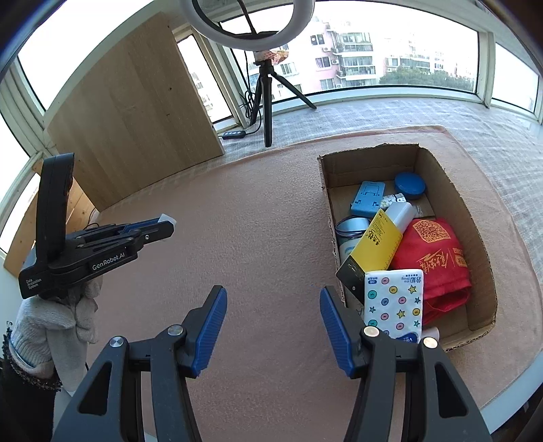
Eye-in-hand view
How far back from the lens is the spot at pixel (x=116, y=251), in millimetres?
123
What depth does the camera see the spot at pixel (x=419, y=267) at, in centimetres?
16.4
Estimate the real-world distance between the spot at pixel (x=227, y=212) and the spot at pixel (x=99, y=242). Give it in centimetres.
24.0
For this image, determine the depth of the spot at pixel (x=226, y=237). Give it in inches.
12.8
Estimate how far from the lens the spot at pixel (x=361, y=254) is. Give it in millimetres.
184
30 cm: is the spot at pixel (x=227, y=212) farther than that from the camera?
yes
